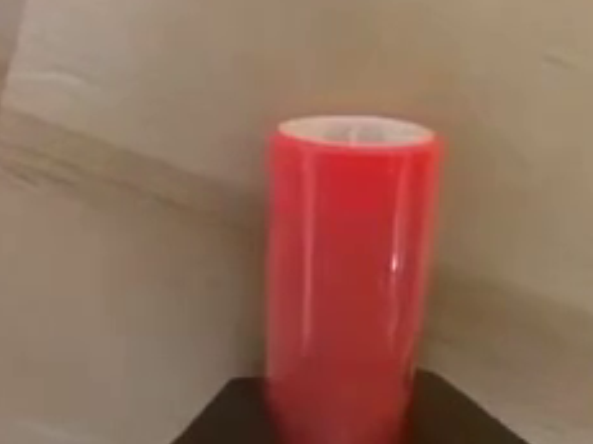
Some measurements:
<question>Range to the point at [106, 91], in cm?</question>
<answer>The depth is 9.8 cm.</answer>
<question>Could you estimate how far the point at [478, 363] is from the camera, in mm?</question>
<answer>It's about 110 mm away.</answer>
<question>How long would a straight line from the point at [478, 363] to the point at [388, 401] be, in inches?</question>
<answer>Estimated: 0.9 in.</answer>
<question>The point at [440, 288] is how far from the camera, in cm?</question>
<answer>It's about 10.7 cm away.</answer>
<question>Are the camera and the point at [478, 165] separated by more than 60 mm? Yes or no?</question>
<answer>yes</answer>
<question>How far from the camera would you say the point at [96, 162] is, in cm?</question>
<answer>About 10.0 cm from the camera.</answer>
